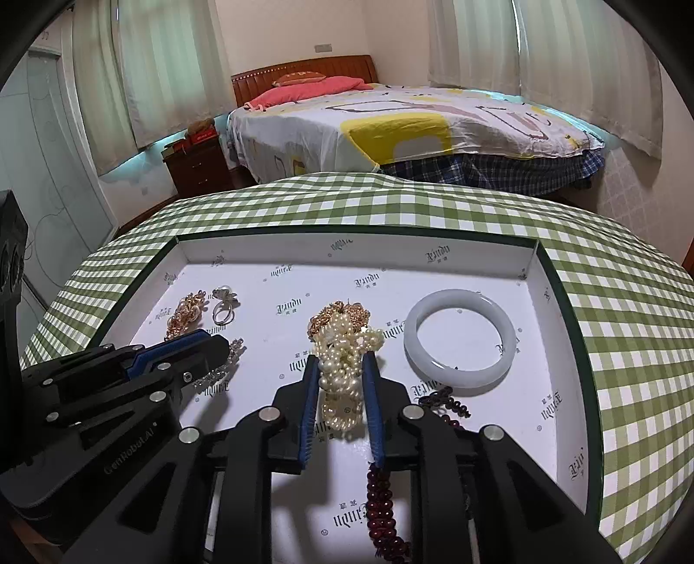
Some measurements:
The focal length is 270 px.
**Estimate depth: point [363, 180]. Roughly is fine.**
Depth: 351 mm.

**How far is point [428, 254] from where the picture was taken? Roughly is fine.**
It's roughly 183 mm from the lens.

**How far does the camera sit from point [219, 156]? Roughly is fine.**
Its depth is about 1663 mm.

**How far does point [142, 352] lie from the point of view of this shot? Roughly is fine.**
It's 112 mm away.

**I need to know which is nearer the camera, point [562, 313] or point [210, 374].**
Point [562, 313], it seems.

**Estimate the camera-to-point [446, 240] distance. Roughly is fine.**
Looks like 173 mm.

